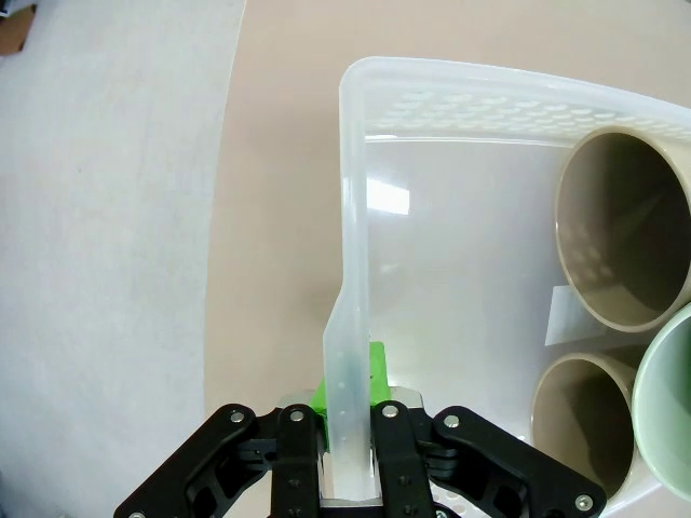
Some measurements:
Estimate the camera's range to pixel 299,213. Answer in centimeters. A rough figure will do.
Around 28 cm
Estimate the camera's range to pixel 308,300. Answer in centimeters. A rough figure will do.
Around 28 cm
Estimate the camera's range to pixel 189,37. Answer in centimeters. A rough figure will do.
Around 116 cm
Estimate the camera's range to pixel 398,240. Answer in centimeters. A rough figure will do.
Around 19 cm
